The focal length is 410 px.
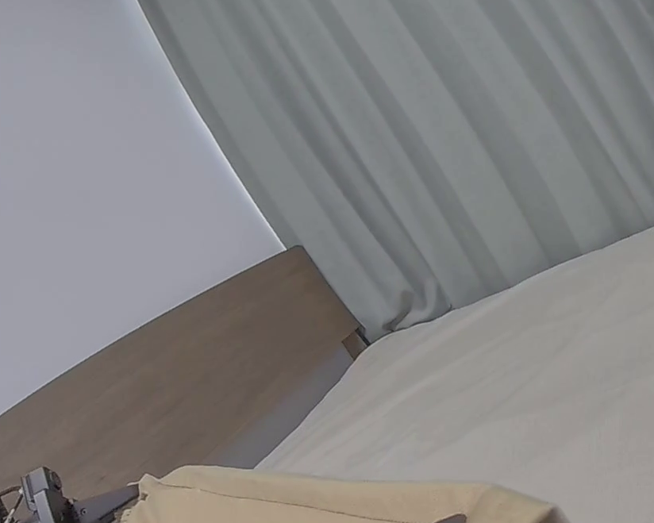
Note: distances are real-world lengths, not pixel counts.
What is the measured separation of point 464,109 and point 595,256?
0.554 m

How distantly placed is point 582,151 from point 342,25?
81.5cm

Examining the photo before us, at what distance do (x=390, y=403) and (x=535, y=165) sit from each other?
0.726m

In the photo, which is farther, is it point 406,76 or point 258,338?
point 258,338

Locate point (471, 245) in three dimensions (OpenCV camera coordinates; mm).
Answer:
(444, -55, 1241)

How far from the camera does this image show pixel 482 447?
49.7 centimetres

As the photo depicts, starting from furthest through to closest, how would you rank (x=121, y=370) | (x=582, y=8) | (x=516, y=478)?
(x=121, y=370) → (x=582, y=8) → (x=516, y=478)

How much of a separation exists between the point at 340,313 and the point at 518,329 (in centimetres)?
84.2

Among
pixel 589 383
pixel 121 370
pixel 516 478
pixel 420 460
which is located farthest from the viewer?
pixel 121 370

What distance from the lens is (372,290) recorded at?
4.792 ft

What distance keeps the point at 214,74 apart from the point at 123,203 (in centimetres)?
57.5

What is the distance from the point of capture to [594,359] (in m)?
0.501

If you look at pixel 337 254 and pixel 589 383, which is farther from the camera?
pixel 337 254

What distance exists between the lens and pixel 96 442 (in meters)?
0.949

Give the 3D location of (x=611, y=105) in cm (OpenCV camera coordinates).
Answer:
(67.6, -41.9, 83.8)

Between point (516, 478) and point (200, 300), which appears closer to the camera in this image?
point (516, 478)

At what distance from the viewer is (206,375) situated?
3.936 ft

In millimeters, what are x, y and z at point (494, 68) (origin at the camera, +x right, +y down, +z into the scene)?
(409, -521, 981)

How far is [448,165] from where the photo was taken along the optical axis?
1.160 metres

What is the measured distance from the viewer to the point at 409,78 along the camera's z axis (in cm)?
114.6

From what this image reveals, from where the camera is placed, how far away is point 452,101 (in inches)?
43.68

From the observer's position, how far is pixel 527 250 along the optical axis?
112.3 cm

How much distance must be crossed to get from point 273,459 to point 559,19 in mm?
1327
